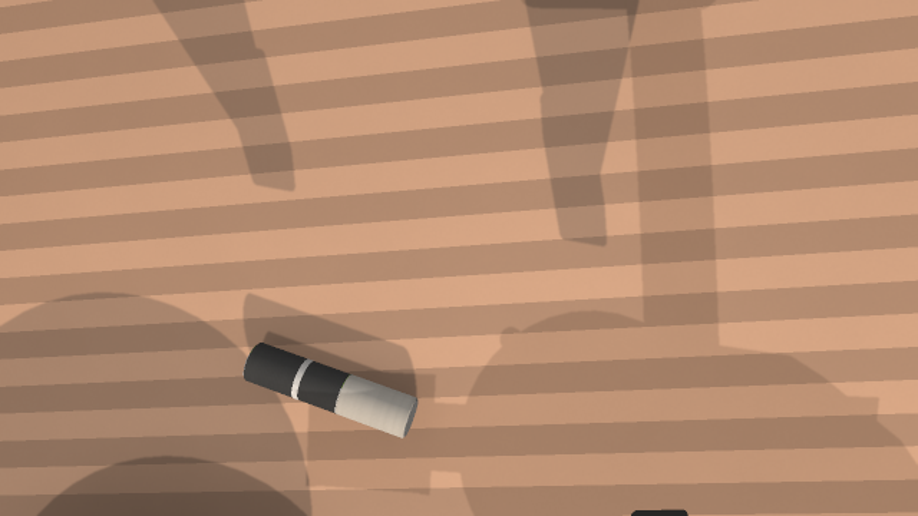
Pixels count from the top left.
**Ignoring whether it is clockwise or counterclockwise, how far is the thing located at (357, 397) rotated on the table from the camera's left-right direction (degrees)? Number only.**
18

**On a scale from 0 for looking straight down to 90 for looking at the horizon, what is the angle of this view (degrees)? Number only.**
8

